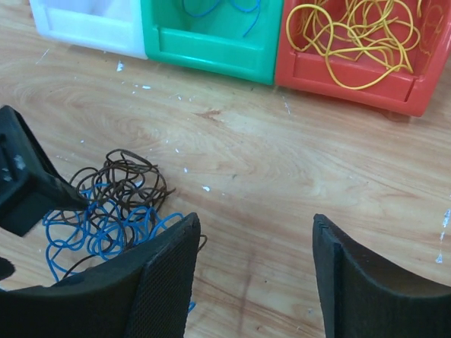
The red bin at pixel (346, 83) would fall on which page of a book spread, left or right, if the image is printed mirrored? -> left
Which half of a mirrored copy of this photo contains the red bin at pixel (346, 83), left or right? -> left
